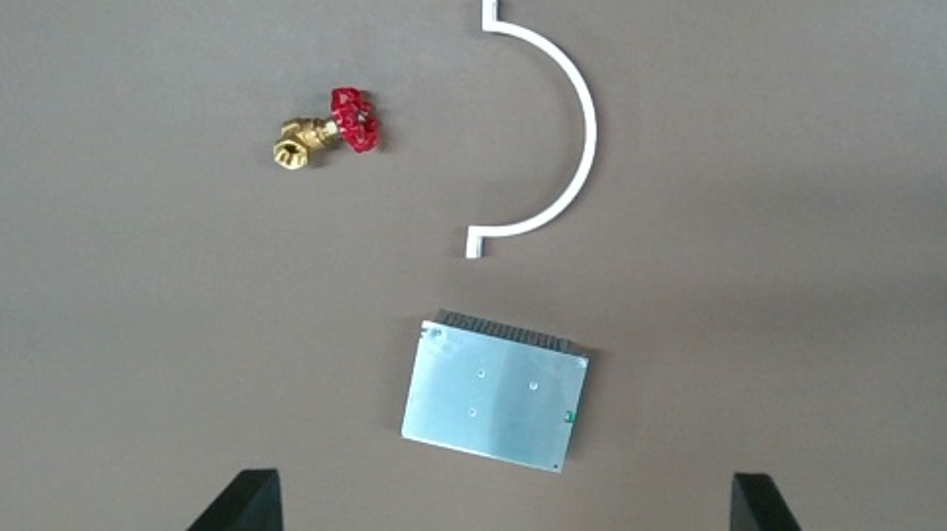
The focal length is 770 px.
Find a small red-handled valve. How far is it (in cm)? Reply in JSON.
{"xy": [353, 124], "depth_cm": 56.2}
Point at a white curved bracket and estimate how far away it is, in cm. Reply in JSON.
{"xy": [479, 233], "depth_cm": 58.7}
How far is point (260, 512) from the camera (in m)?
0.141
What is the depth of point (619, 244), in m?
0.607
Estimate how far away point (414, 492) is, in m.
0.648
